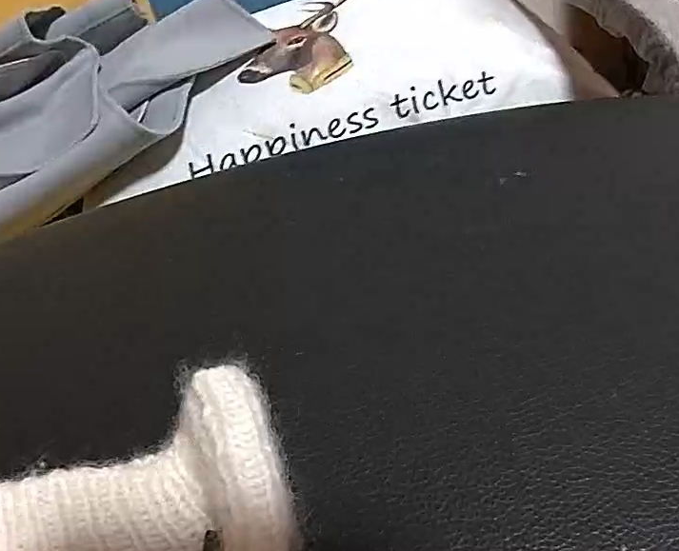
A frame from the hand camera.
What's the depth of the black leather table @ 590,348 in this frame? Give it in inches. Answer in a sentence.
The distance between the camera and the black leather table @ 590,348 comes out to 5.7 inches.
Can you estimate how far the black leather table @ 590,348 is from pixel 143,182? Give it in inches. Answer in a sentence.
A straight line from pixel 143,182 to the black leather table @ 590,348 would be 16.9 inches long.
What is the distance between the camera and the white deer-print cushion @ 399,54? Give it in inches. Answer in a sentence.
The photo places the white deer-print cushion @ 399,54 at a depth of 19.6 inches.
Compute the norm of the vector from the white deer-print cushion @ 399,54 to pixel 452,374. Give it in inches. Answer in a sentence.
Measured point to point, the white deer-print cushion @ 399,54 and pixel 452,374 are 16.5 inches apart.
